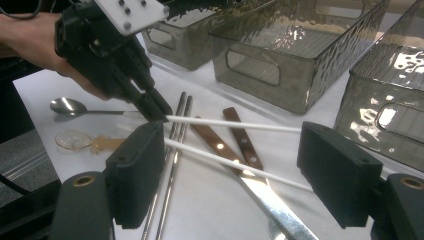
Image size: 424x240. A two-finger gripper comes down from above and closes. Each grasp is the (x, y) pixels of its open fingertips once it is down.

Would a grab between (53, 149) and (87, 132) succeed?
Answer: Yes

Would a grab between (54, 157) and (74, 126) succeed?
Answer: Yes

